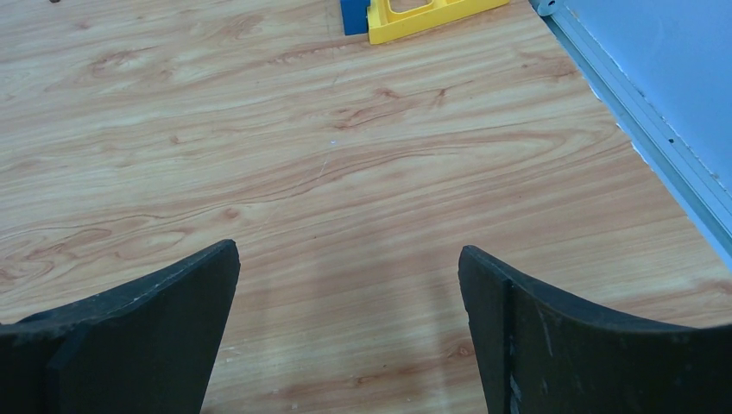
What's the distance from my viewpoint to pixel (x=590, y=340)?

6.3 centimetres

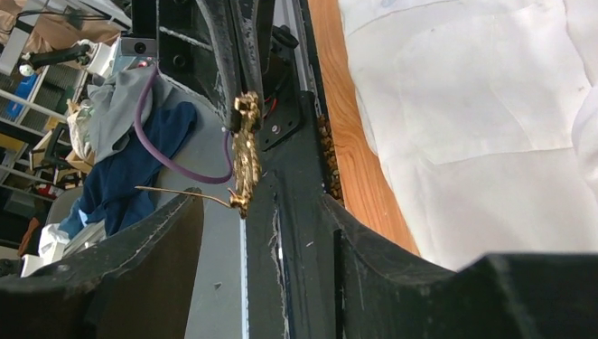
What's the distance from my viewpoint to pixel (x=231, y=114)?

13.8 centimetres

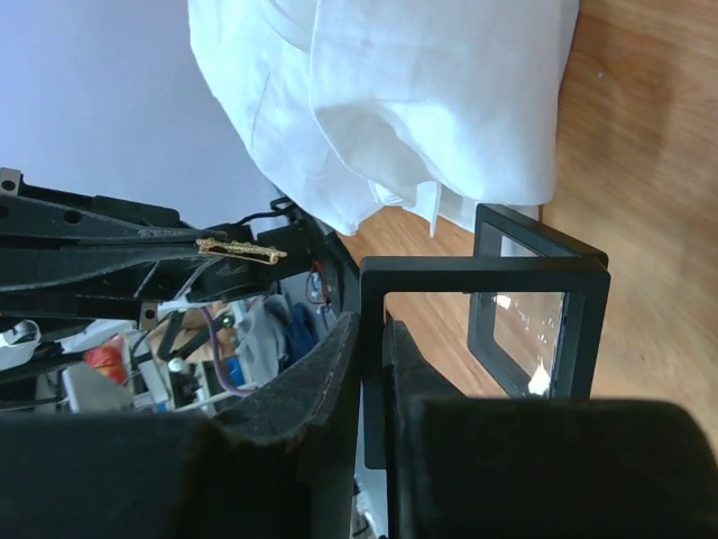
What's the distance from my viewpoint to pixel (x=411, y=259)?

13.5 centimetres

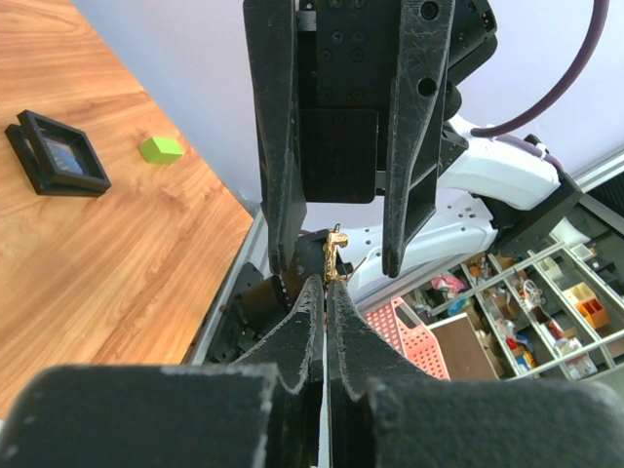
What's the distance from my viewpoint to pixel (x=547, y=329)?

420.4 centimetres

